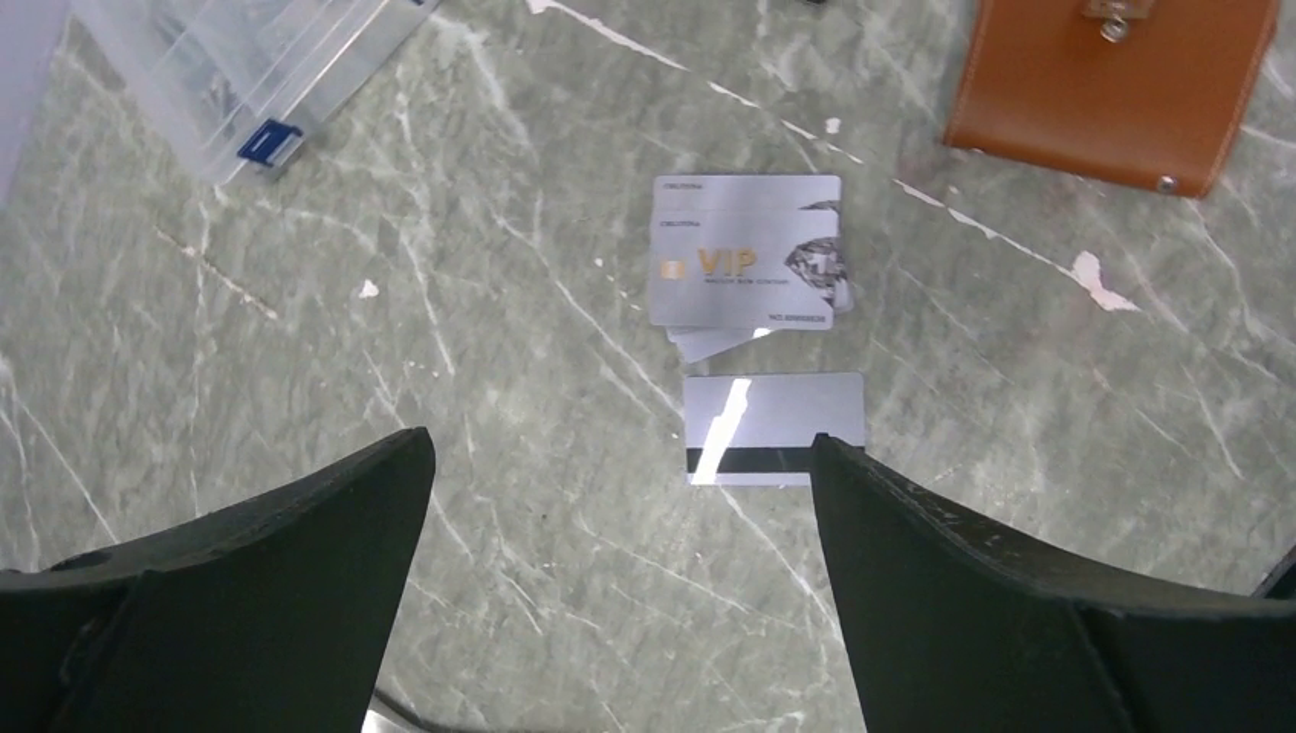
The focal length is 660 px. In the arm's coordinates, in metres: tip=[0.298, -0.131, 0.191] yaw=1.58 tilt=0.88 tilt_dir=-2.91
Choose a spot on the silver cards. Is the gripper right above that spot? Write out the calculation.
Silver cards: at (746, 272)
Spot straight below the gripper: (730, 393)
Error right in the image: about 0.009 m
Error up in the image: about 0.057 m
Image right, in the arm's axes = (cos(yaw), sin(yaw)) = (cos(1.58), sin(1.58)) = (-0.009, 1.000)
Image up, in the arm's axes = (-sin(yaw), cos(yaw)) = (-1.000, -0.009)
Move = error right * image right + error up * image up = 0.009 * (-0.009, 1.000) + 0.057 * (-1.000, -0.009) = (-0.057, 0.008) m
New position = tip + move = (0.298, -0.131) + (-0.057, 0.008) = (0.241, -0.123) m
Length of the move = sqrt((-0.057)^2 + 0.008^2) = 0.058 m
Lined up (within 0.02 m)? 0.058 >= 0.02, so no
